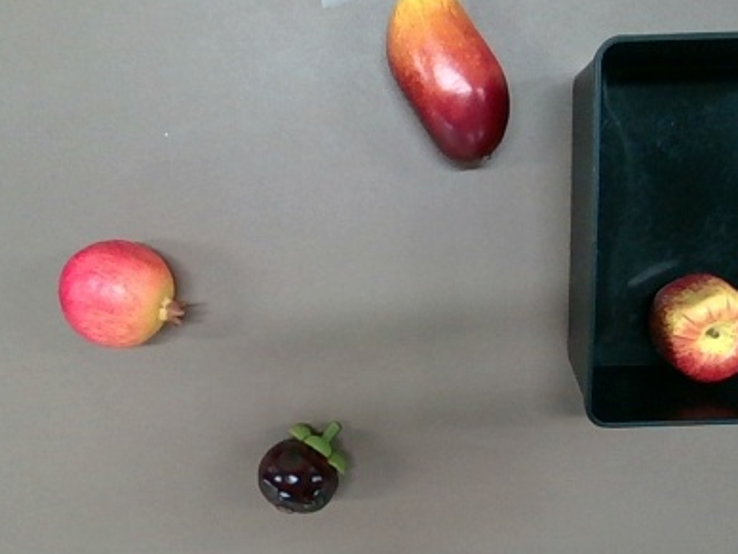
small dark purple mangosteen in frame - Yes.
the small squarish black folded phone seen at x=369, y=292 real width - Not in the image.
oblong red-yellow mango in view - Yes.
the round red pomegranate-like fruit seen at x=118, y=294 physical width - 78 mm.
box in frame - Yes.
